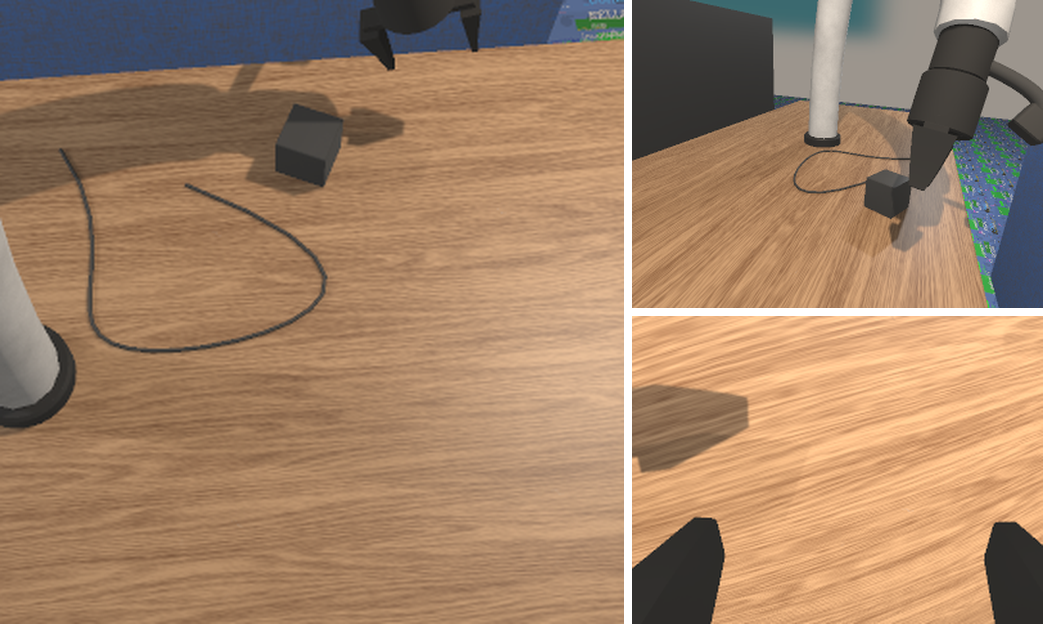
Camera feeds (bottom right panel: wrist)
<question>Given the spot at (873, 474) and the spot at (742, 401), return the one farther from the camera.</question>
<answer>spot at (873, 474)</answer>
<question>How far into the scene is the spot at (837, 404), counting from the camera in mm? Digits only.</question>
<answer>183</answer>
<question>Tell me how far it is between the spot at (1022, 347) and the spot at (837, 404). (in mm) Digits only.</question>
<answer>109</answer>
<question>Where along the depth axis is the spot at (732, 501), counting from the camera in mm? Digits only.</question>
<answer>200</answer>
